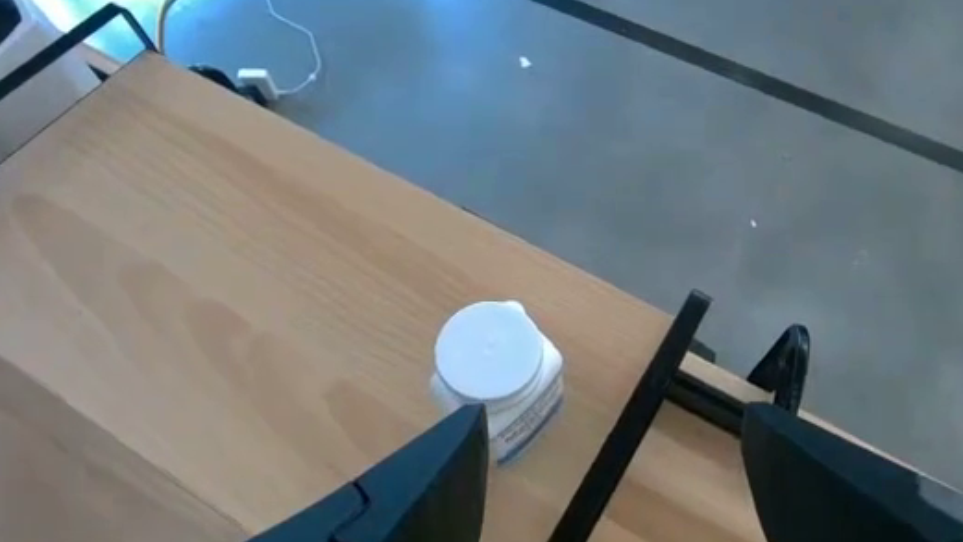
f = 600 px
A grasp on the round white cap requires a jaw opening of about 1.6 inches.
